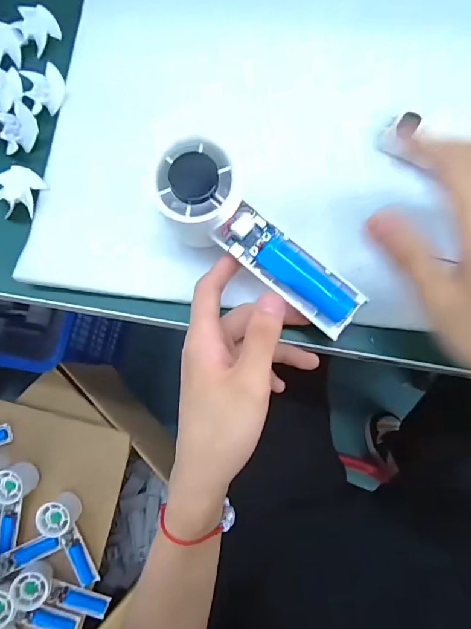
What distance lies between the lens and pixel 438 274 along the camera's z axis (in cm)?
20.8

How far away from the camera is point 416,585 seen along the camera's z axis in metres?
0.387

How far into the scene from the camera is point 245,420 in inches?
8.17

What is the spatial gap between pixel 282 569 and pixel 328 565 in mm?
51

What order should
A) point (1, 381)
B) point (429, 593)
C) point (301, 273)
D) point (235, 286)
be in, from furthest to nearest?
point (1, 381)
point (429, 593)
point (235, 286)
point (301, 273)

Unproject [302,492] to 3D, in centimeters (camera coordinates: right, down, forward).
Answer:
(8.1, 21.4, 45.8)

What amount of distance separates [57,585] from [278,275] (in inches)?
26.46

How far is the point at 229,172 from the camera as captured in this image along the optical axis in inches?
9.80

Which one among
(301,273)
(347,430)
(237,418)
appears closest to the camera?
(237,418)

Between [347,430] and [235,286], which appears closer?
[235,286]

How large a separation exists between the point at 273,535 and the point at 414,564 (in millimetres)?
149

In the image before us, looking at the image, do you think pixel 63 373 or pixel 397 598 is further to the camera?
pixel 63 373

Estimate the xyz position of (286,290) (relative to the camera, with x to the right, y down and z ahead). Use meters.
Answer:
(0.033, -0.015, 0.257)

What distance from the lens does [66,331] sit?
29.07 inches

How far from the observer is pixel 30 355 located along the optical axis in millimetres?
1043

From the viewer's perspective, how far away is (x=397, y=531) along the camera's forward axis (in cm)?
41.5

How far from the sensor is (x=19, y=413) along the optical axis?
2.329ft

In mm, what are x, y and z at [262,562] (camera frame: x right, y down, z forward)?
(31, 283, 428)

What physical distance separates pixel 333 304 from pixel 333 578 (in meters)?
0.343

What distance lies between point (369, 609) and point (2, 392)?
1.061 m

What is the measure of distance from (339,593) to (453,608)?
10.8 centimetres

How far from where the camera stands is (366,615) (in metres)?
0.390

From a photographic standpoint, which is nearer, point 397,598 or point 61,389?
point 397,598
